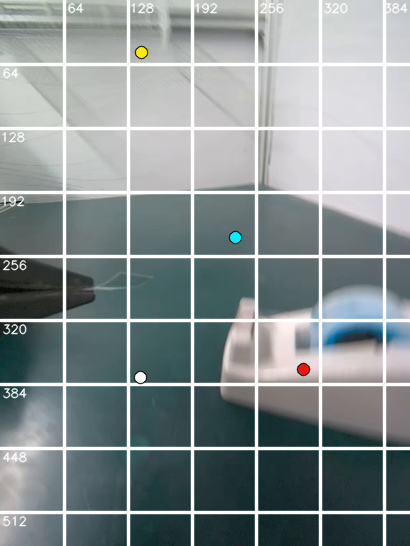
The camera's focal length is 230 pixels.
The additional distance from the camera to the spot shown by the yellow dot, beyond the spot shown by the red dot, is 521mm.
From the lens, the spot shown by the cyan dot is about 376mm away.
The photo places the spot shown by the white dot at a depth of 155mm.
